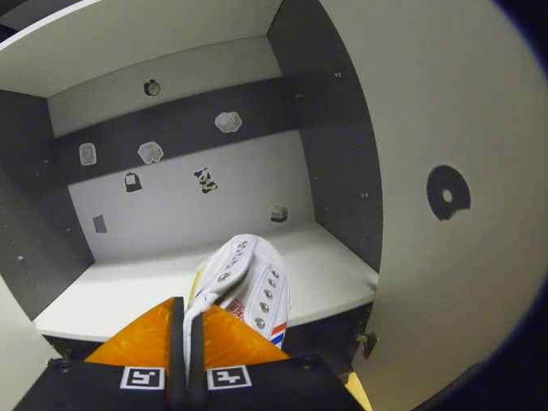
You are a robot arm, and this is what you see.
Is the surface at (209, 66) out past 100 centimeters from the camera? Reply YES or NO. NO
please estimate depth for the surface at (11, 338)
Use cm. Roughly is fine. I'd estimate 16 centimeters.
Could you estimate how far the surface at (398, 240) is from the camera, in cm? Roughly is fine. Close to 23 centimeters.
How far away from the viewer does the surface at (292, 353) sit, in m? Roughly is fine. The camera is 0.40 meters from the surface at (292, 353).
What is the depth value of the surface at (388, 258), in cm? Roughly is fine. Roughly 25 centimeters from the viewpoint.
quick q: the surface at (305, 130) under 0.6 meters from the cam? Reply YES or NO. YES
